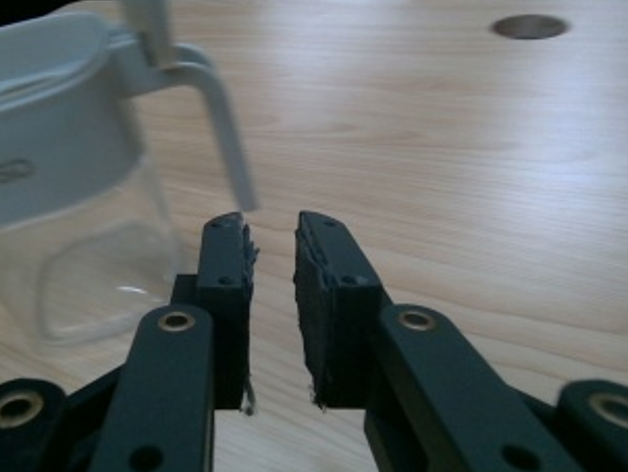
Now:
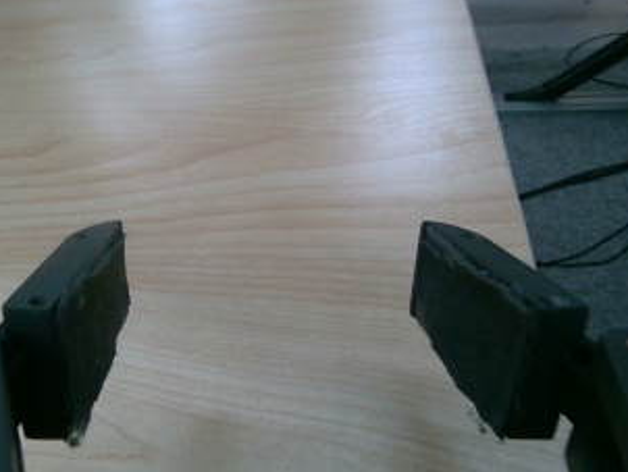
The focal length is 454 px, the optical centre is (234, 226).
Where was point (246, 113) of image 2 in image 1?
out of view
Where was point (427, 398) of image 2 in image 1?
out of view
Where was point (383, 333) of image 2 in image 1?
out of view
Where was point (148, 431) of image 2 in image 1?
out of view
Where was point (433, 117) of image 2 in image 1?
out of view
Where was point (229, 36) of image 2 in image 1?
out of view
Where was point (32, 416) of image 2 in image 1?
on the gripper
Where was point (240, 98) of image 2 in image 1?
out of view
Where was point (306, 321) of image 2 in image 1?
out of view
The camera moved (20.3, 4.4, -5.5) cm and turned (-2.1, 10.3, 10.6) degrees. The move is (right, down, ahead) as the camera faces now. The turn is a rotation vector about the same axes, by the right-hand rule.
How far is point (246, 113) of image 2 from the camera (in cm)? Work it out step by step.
Same point in image 1: out of view, so can't triangulate
Estimated depth ≈ 22.1 cm
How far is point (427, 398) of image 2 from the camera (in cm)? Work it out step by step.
Same point in image 1: out of view, so can't triangulate
Estimated depth ≈ 11.8 cm
